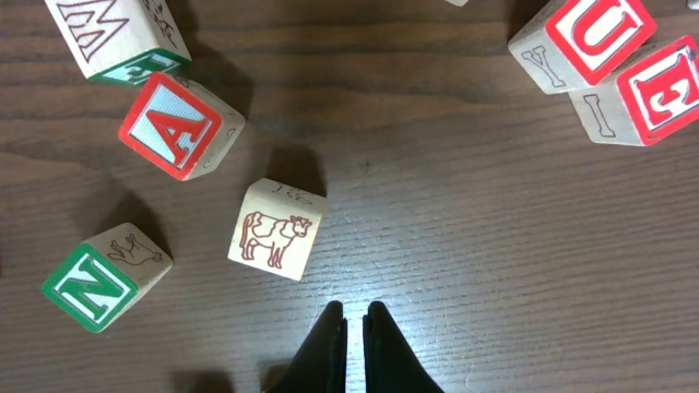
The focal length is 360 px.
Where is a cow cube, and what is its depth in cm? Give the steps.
Location: (282, 211)
Opposite edges: (263, 269), (291, 186)
Size in pixels = √((291 − 263)² + (269 − 186)²) = 88 px
Actual size ≈ 3.5 cm
Distance = focal length × actual size ÷ size in pixels = 360 × 3.5 ÷ 88 = 14.3 cm
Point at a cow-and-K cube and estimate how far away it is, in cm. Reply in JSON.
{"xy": [122, 36], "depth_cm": 12.1}
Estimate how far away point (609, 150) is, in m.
0.162
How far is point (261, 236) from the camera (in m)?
0.135
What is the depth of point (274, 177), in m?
0.161
